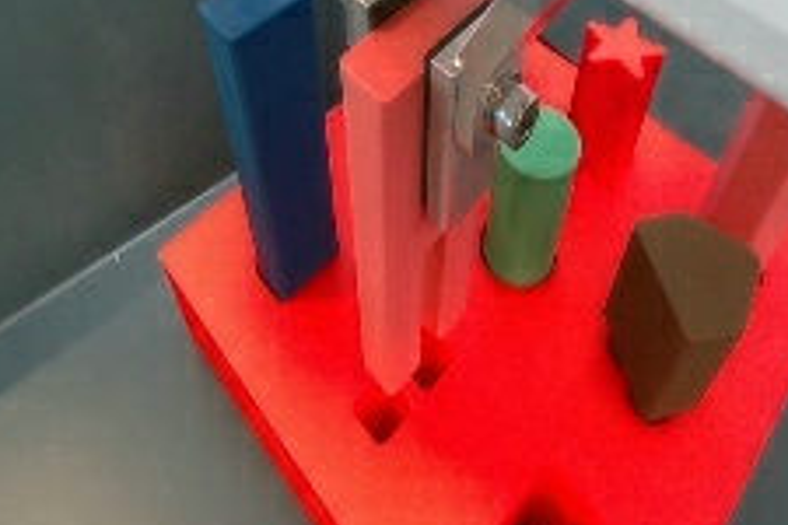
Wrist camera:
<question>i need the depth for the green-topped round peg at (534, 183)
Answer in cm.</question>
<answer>20.7 centimeters.</answer>
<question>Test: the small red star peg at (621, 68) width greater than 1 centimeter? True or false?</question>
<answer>true</answer>
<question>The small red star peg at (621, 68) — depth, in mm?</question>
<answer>238 millimeters from the camera.</answer>
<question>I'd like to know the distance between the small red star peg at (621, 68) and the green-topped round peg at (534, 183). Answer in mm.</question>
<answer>It comes to 70 millimeters.</answer>
